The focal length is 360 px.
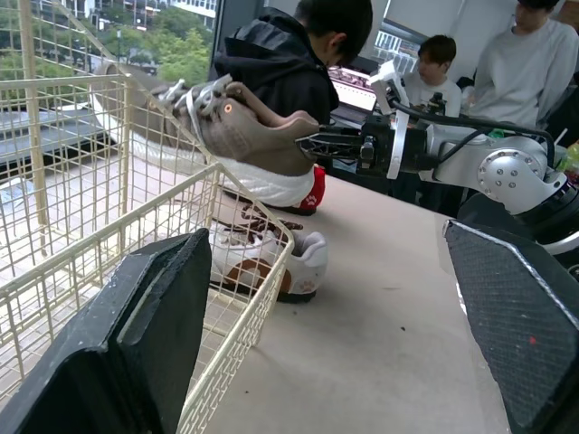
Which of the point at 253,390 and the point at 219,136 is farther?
the point at 219,136

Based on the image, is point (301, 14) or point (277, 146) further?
point (301, 14)

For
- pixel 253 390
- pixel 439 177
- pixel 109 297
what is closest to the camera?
pixel 109 297

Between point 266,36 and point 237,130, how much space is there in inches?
24.42

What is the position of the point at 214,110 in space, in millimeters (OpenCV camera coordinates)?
(-83, -109, 369)

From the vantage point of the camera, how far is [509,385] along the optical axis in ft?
0.24

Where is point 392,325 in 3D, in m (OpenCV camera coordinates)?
(0.098, 0.111, 0.364)

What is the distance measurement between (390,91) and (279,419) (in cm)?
30.7

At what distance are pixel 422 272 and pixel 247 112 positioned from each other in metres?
0.30

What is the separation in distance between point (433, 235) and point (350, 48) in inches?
23.72

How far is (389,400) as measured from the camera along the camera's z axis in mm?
284

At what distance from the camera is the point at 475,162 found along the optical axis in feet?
1.12

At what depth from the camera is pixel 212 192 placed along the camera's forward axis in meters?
0.26

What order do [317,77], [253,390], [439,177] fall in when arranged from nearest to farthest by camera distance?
[253,390], [439,177], [317,77]

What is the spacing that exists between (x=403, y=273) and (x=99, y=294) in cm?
43.4

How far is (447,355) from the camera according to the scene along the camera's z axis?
0.34 metres

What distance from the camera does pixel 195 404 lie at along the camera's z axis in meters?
0.18

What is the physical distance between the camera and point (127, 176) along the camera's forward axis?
0.32 meters

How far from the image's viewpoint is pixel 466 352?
0.36 meters

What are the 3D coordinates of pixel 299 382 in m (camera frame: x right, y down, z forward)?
(0.004, 0.129, 0.278)

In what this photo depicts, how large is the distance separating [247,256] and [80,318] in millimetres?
270

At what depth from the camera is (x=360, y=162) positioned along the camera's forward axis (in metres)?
0.36

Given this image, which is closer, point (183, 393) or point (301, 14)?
point (183, 393)
